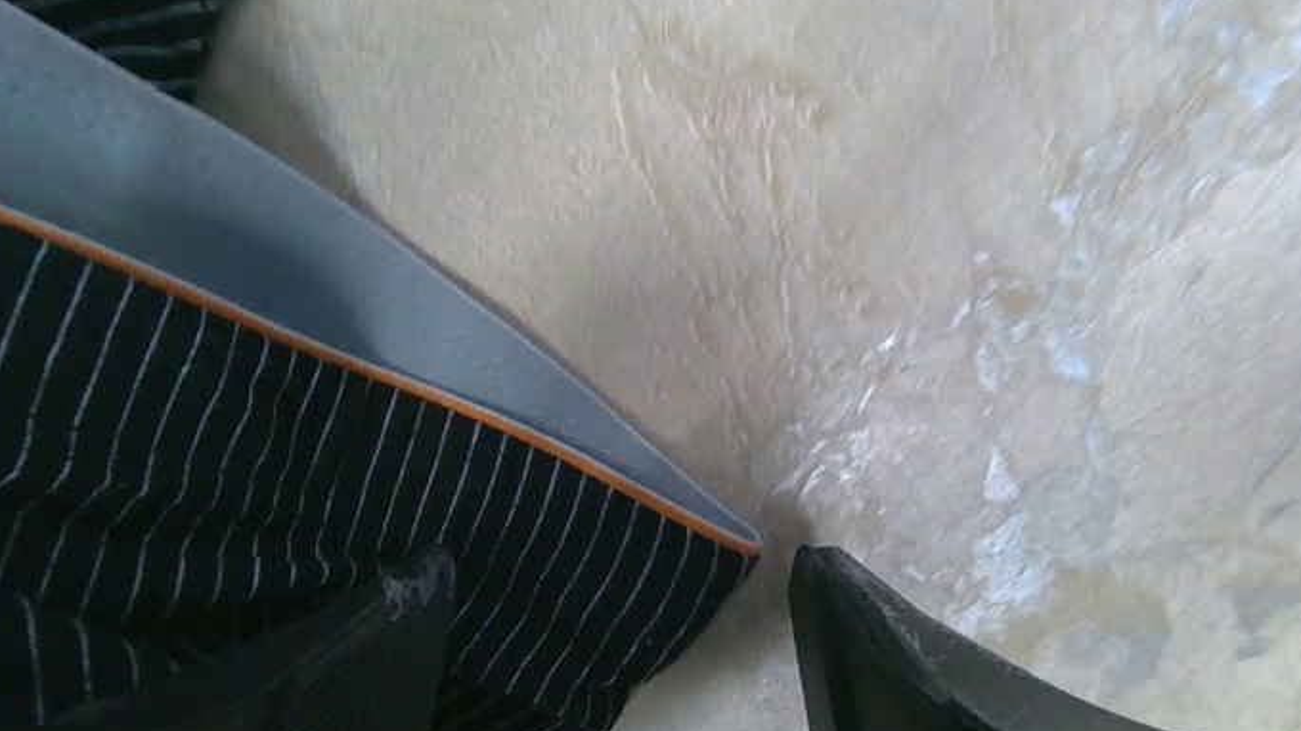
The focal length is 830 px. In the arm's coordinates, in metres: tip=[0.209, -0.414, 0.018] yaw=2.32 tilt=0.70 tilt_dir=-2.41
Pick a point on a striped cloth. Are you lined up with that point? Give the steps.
Striped cloth: pixel (144, 477)
Where the gripper would land if it went straight down: (641, 562)
Error right in the image ≈ -0.083 m
Error up in the image ≈ 0.017 m
Image right, in the arm's axes = (cos(yaw), sin(yaw)) = (cos(2.32), sin(2.32)) = (-0.681, 0.732)
Image up, in the arm's axes = (-sin(yaw), cos(yaw)) = (-0.732, -0.681)
Move = error right * image right + error up * image up = -0.083 * (-0.681, 0.732) + 0.017 * (-0.732, -0.681) = (0.044, -0.072) m
New position = tip + move = (0.209, -0.414) + (0.044, -0.072) = (0.253, -0.486) m
Distance to move = sqrt(0.044^2 + (-0.072)^2) = 0.084 m
Lined up (within 0.02 m)? 0.084 >= 0.02, so no
